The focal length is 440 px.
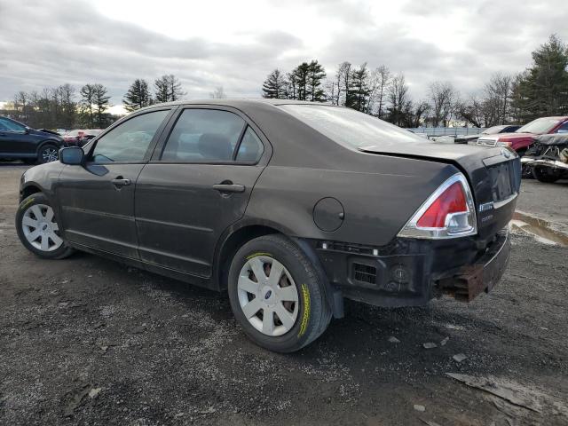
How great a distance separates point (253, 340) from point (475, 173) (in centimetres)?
165

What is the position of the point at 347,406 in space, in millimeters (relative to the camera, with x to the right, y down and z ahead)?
(319, 971, 2197)

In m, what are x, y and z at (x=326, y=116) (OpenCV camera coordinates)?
(0.30, -0.68, 3.10)

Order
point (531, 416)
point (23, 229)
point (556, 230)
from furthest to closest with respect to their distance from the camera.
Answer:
1. point (556, 230)
2. point (23, 229)
3. point (531, 416)

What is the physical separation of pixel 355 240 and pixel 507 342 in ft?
4.60

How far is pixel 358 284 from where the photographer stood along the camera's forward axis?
7.64ft

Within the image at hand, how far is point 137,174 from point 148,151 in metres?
0.20

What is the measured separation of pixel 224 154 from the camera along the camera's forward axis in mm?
2967

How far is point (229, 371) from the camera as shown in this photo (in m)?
2.49

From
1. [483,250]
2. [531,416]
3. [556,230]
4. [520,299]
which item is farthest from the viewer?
[556,230]

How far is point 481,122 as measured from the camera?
72.2 metres

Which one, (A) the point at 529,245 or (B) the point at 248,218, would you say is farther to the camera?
(A) the point at 529,245

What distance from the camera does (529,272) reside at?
4.19m

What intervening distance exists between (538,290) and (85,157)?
4131 mm

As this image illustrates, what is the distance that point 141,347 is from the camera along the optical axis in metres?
2.75

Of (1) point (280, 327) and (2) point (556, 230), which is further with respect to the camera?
(2) point (556, 230)

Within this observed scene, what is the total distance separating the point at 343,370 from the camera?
2512mm

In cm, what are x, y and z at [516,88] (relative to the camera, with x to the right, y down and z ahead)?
(2901, -1559, 5459)

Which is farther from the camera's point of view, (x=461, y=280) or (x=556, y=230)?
(x=556, y=230)

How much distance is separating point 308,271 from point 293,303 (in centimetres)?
27

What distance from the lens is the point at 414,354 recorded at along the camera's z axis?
269 cm

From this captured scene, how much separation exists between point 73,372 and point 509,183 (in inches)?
113

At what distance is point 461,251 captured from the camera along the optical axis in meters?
2.28
